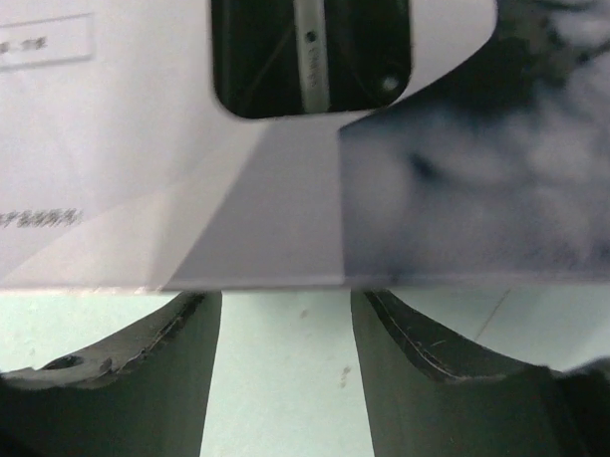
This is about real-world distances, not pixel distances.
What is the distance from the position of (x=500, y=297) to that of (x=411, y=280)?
0.072 m

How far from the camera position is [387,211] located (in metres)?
0.092

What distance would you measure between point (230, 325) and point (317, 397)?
0.136 feet

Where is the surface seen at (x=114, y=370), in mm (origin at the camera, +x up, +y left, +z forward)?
(-23, 30, 66)

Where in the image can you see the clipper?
(314, 53)

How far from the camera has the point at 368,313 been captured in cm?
11.6

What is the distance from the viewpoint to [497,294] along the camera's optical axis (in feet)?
0.486

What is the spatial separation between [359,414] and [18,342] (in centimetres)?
14.1

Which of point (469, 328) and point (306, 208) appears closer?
point (306, 208)

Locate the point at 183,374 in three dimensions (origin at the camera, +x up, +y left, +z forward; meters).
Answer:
(-0.033, 0.027, 0.094)

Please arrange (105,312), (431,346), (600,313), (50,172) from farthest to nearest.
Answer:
(105,312)
(600,313)
(50,172)
(431,346)

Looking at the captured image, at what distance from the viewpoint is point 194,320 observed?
0.347 ft

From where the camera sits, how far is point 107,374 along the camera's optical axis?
2.42 inches

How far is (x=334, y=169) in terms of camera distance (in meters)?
0.094

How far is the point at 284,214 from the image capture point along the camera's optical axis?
0.314ft

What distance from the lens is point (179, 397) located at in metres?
0.092

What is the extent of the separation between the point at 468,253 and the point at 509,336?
7.5 centimetres

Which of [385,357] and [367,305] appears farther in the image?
[367,305]
